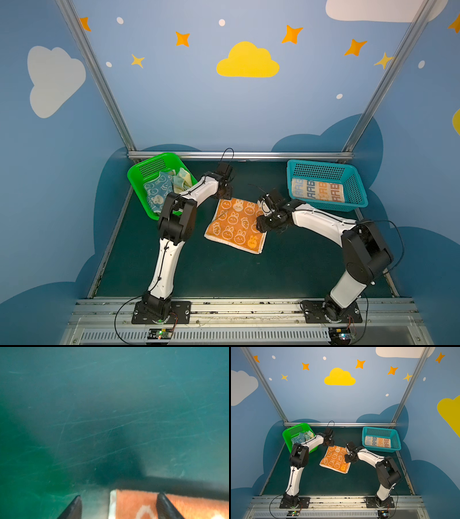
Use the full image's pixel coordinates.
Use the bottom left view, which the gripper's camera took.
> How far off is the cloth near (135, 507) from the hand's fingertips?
The cloth near (135, 507) is located 1.8 cm from the end effector's fingertips.
